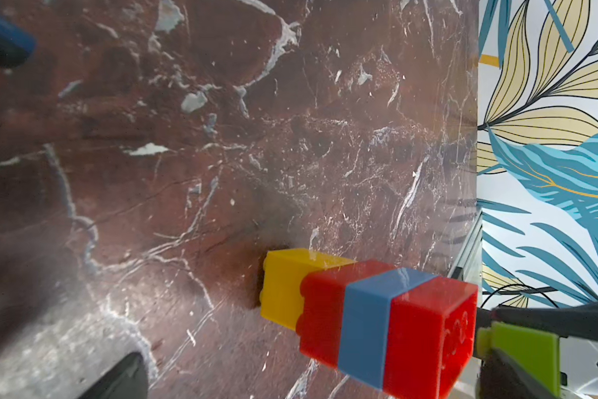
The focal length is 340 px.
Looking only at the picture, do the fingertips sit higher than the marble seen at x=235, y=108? no
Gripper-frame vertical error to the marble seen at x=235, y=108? up by 4.0 cm
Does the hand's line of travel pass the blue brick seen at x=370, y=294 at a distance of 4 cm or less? yes
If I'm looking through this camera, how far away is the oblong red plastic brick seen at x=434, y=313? roughly 11.6 cm
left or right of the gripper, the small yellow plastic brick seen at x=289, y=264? left
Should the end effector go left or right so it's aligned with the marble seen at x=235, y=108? left
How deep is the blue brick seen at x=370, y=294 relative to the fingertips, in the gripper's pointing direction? roughly 3.4 cm
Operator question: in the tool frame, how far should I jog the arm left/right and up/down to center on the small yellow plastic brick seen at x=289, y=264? left by 1.2 cm, down by 2.8 cm
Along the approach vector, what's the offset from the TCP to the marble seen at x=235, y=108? roughly 9.6 cm
